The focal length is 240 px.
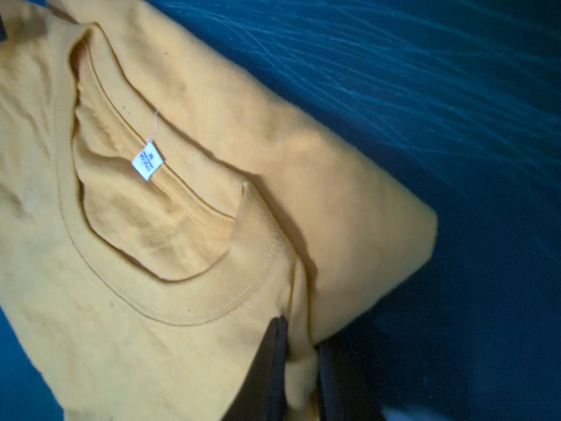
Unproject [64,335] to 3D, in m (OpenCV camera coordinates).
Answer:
(-0.148, 0.080, 0.174)

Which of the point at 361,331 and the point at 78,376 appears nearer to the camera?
the point at 361,331

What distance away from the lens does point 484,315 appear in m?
0.077

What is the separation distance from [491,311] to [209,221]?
11.2 cm

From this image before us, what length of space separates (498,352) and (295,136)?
0.098 meters

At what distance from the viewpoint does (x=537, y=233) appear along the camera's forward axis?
0.228ft

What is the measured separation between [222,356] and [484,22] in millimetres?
153

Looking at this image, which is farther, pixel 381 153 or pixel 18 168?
pixel 18 168

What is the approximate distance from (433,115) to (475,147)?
0.017m

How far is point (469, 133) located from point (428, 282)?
49 millimetres

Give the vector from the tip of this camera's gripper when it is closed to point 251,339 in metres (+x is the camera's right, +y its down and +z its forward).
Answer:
(-0.018, 0.002, 0.004)

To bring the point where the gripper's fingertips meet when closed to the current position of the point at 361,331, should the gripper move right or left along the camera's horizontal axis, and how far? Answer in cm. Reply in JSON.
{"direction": "right", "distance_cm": 2.6}

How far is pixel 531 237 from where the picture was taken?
0.231 ft

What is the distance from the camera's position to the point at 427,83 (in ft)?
0.255

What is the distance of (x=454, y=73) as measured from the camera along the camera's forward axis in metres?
0.074

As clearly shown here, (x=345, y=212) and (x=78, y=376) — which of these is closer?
(x=345, y=212)

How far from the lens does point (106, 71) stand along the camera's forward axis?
5.33 inches

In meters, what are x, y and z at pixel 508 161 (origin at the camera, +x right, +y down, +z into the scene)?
(0.073, -0.015, 0.071)

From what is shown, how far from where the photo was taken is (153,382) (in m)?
0.132

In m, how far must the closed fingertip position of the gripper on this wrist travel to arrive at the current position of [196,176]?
0.078

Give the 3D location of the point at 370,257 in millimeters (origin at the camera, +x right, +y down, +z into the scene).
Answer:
(32, 15, 82)

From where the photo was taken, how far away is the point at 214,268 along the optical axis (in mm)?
110

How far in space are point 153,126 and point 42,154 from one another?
10.7cm

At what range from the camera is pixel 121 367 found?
0.145 metres

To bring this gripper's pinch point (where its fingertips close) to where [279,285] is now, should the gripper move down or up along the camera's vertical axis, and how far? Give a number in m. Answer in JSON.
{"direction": "up", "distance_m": 0.021}

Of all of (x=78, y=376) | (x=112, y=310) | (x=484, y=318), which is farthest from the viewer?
(x=78, y=376)

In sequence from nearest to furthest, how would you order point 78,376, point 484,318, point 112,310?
point 484,318, point 112,310, point 78,376
